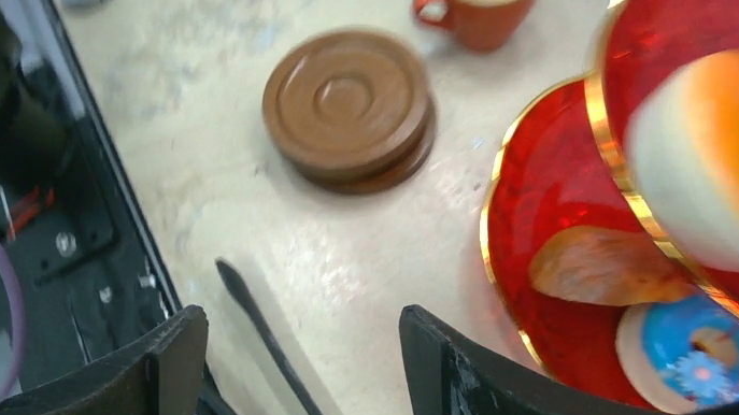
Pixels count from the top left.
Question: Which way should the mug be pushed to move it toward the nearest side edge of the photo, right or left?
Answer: right

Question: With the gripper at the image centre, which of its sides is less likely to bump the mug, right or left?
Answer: left

